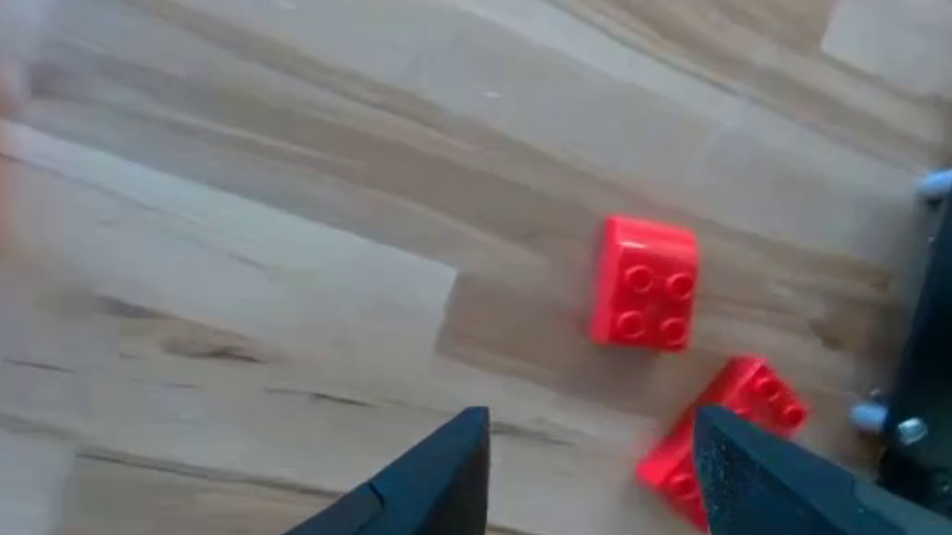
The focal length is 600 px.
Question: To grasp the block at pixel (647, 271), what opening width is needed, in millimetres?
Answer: 34

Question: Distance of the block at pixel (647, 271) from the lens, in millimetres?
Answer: 210

